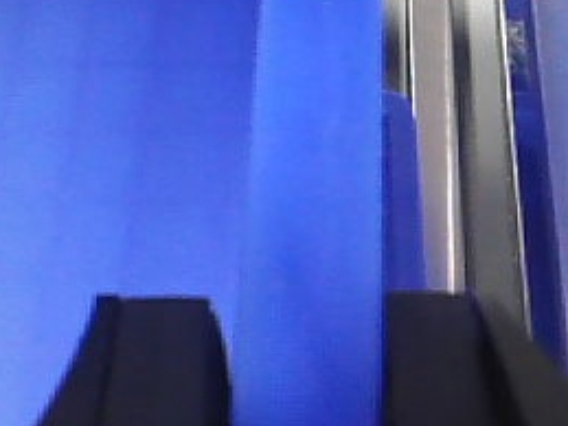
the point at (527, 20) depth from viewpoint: 297 mm
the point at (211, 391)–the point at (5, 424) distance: 197 mm
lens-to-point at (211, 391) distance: 100 mm
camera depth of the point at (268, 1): 143 mm
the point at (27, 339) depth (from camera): 283 mm
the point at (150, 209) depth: 297 mm
